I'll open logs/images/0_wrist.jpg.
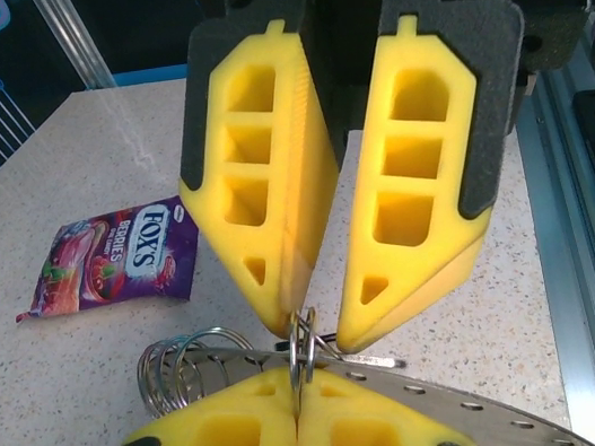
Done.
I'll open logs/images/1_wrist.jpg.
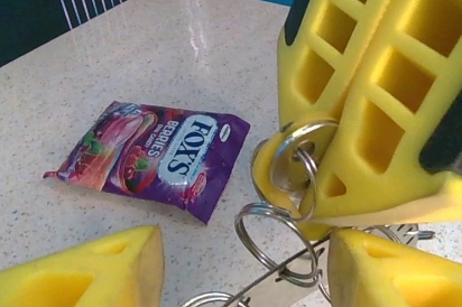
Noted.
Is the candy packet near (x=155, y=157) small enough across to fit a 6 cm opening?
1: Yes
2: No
2
